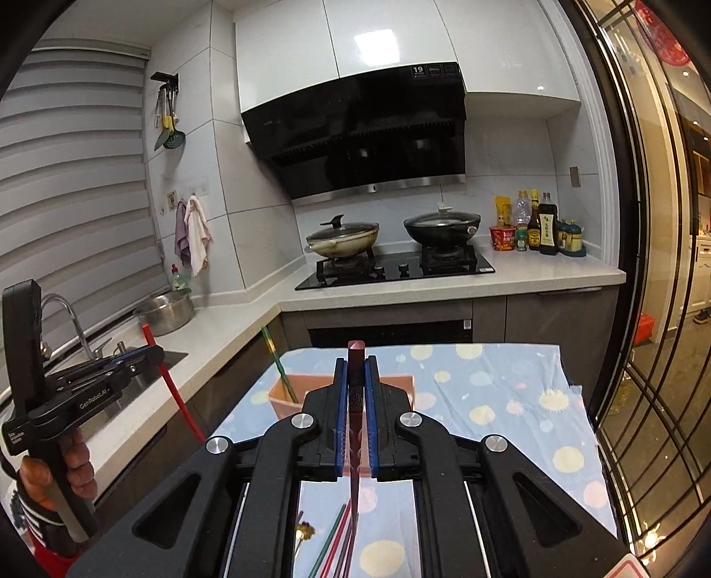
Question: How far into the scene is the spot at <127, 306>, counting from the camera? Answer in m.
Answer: 0.864m

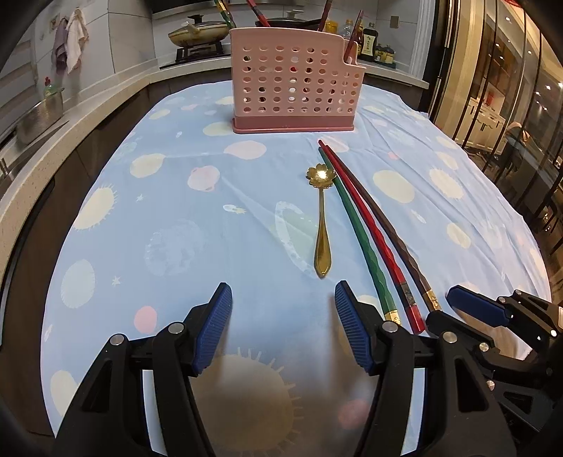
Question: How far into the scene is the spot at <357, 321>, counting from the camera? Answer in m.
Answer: 0.083m

